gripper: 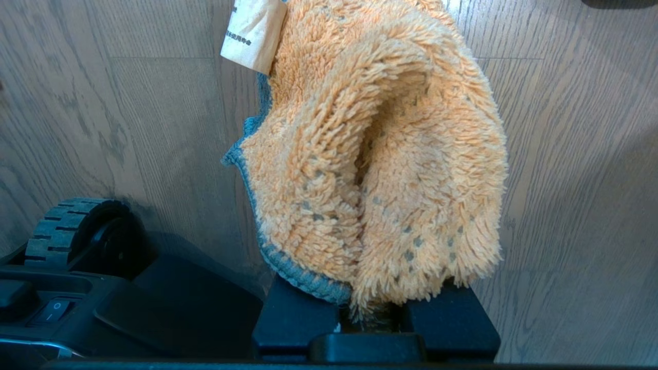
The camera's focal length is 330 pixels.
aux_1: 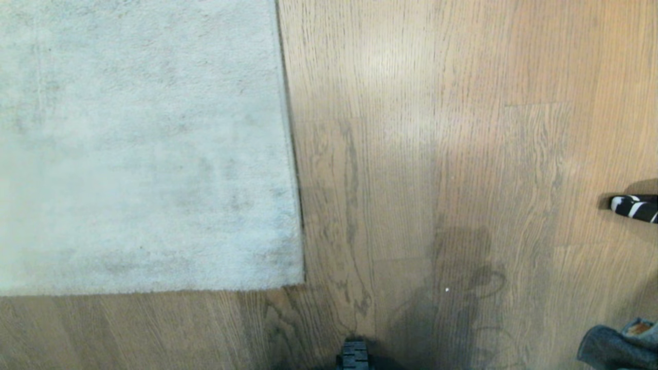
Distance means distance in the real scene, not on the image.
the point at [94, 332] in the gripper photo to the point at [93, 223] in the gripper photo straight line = 175 mm
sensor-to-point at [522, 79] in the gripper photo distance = 387 mm
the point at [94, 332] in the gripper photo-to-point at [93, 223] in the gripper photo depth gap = 128 mm
